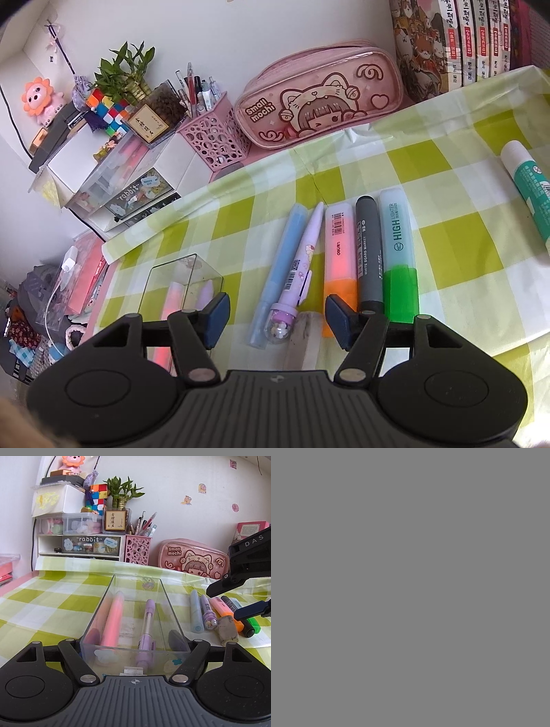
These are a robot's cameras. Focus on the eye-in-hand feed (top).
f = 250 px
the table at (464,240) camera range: 0.15m.
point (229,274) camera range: 0.25m.
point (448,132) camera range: 0.21m.
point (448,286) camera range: 0.14m.
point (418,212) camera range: 0.19m.
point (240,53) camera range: 0.30m.
